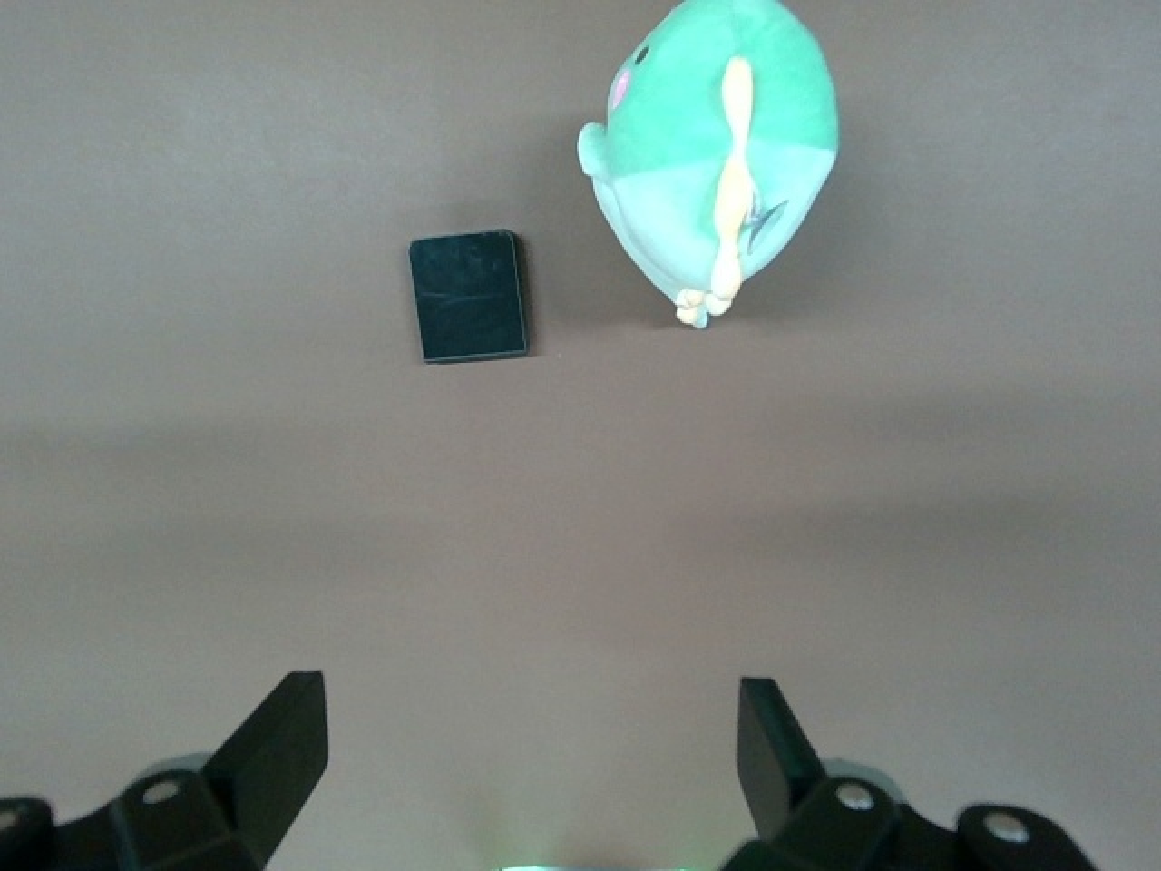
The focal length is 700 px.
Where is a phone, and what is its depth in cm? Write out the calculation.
Position in the image: (465, 276)
Edge pixels: (463, 235), (474, 360)
Size in the image = √((474 − 463)² + (360 − 235)²) = 125 px
Physical size ≈ 8.3 cm
Depth = focal length × physical size / size in the image = 700 × 8.3 / 125 = 46.5 cm
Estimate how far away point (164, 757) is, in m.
0.610
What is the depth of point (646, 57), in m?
0.299
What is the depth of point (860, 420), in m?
0.492
